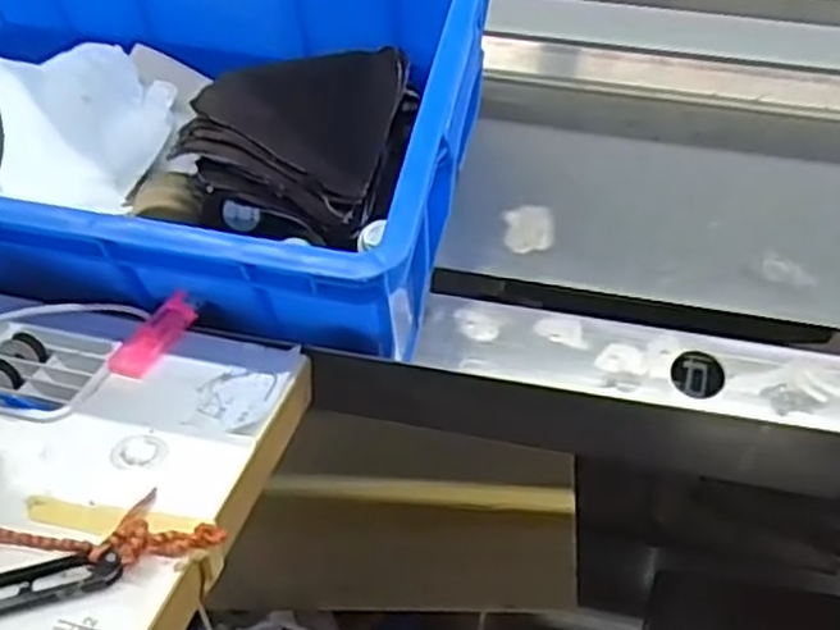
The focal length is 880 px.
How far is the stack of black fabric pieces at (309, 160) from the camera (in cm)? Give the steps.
Edge pixels: (170, 149), (406, 148)
Actual size ≈ 17.8 cm
Size in the image = √((406 - 170)² + (149 - 148)²) = 236 px
Distance from the camera = focal length × actual size / size in the image = 880 × 17.8 / 236 = 66.4 cm
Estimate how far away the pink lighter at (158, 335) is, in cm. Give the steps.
Edge pixels: (109, 371), (186, 295)
Actual size ≈ 6.7 cm
Size in the image = √((186 - 109)² + (371 - 295)²) = 108 px
Distance from the camera = focal length × actual size / size in the image = 880 × 6.7 / 108 = 54.6 cm
